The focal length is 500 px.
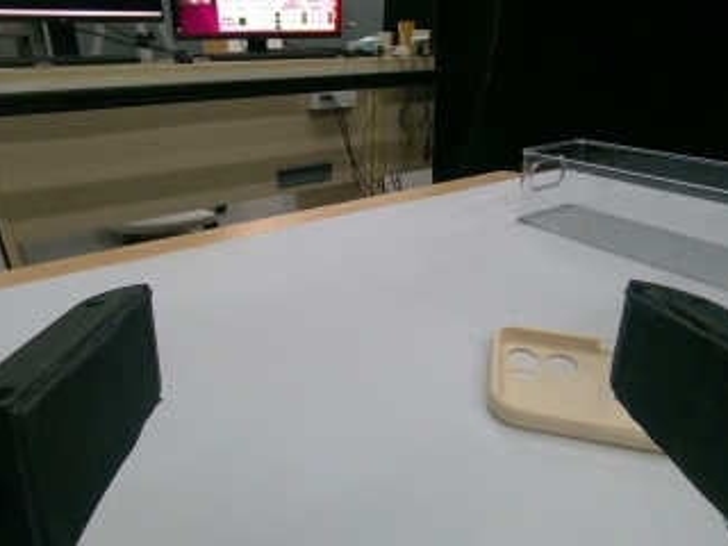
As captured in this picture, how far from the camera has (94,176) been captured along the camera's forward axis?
1301 millimetres

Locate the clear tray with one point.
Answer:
[669, 180]

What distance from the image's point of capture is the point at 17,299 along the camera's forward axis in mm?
356

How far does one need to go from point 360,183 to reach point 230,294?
146.9cm

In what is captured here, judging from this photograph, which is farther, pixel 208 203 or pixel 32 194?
pixel 208 203

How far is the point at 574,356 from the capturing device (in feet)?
0.982

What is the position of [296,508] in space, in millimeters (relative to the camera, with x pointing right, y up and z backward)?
(-28, -96, -198)

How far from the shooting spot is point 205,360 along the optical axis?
291 millimetres

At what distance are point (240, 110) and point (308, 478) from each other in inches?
55.80

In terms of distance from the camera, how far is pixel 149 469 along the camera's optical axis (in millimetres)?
213

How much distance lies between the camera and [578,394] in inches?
10.54

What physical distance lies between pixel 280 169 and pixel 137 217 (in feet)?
1.553

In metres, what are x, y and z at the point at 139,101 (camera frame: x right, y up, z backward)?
(-0.483, 0.370, -1.030)

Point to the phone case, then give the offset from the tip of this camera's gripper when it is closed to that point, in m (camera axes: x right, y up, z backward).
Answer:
[553,381], offset (0.102, -0.052, -0.164)

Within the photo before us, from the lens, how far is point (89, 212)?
4.365 feet

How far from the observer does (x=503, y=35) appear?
1440mm

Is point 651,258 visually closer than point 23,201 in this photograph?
Yes

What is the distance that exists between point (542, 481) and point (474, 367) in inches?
3.25

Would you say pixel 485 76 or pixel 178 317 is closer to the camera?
pixel 178 317
